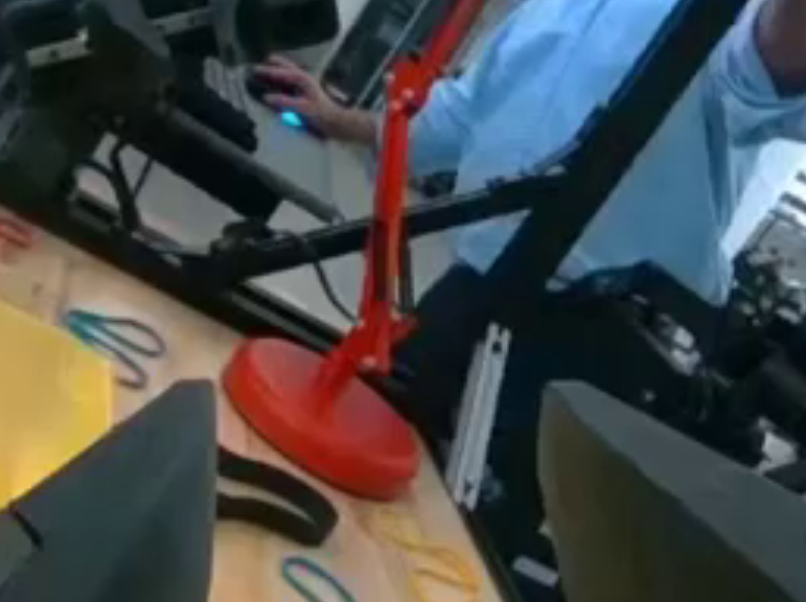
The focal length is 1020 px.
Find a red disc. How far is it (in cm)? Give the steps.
Location: (349, 440)
Edge pixels: (232, 358), (412, 478)
Span in pixels = sqrt((412 - 232)**2 + (478 - 358)**2) = 216 px
Physical span ~ 10.9 cm
Distance from the camera = focal length * physical span / span in pixels = 1020 * 10.9 / 216 = 51.5 cm
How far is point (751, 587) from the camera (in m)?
0.066
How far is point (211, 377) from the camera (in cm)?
49.4
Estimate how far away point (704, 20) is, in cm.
65.5
